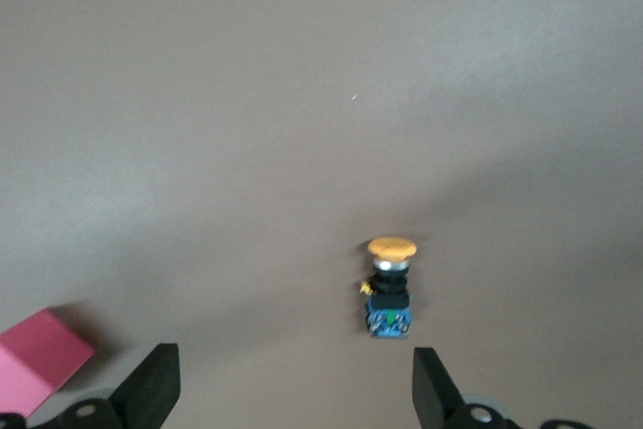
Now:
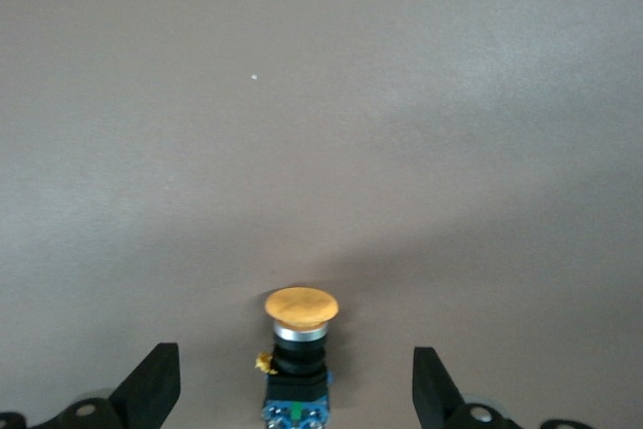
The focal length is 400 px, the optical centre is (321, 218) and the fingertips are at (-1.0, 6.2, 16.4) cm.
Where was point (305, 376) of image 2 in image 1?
[396, 293]
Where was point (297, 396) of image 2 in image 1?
[391, 306]
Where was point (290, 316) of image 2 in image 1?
[387, 253]
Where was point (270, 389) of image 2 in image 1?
[373, 302]
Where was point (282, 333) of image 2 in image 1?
[380, 266]
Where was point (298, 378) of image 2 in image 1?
[391, 294]
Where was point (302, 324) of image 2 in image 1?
[395, 257]
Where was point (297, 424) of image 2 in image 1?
[391, 326]
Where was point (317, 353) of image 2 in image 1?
[403, 278]
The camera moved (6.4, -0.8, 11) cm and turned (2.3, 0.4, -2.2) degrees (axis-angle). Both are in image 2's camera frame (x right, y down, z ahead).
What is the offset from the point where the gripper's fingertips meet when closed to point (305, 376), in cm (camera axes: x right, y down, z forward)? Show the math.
Match in image 1: (396, 293)
Lens distortion: small
With the camera's turn undone = (396, 293) rotated by (-2.3, -0.4, 2.2) degrees = (390, 312)
Parallax in x = 390 − 305 = 85 px
Pixels from centre = 390 − 321 = 69 px
Depth = (focal length × move right − pixels from centre × move ahead) / parallax = (400 × 6.4 − 69 × 11) / 85 = (2560 − 759) / 85 = 1801 / 85 = 21.2 cm
Right of the camera = (x − centre x) × depth / focal length = (305 − 321) × 21.2 / 400 = -0.8 cm
Down from the camera = (y − centre y) × depth / focal length = (376 − 218) × 21.2 / 400 = 8.4 cm
Offset = (right, down, depth) − fingertips = (-0.8, 8.4, 21.2) − (-1.0, 6.2, 16.4) = (0.2, 2.2, 4.8) cm
If I closed now, would that point be between the fingertips? no
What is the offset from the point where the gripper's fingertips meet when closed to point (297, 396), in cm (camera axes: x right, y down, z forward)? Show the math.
Match in image 1: (391, 306)
Lens distortion: small
With the camera's turn undone = (391, 306) rotated by (-2.3, -0.4, 2.2) degrees = (385, 325)
Parallax in x = 385 − 297 = 88 px
Pixels from centre = 385 − 321 = 64 px
Depth = (focal length × move right − pixels from centre × move ahead) / parallax = (400 × 6.4 − 64 × 11) / 88 = (2560 − 704) / 88 = 1856 / 88 = 21.1 cm
Right of the camera = (x − centre x) × depth / focal length = (297 − 321) × 21.1 / 400 = -1.3 cm
Down from the camera = (y − centre y) × depth / focal length = (396 − 218) × 21.1 / 400 = 9.4 cm
Offset = (right, down, depth) − fingertips = (-1.3, 9.4, 21.1) − (-1.0, 6.2, 16.4) = (-0.3, 3.2, 4.7) cm
If I closed now, would that point be between the fingertips? no
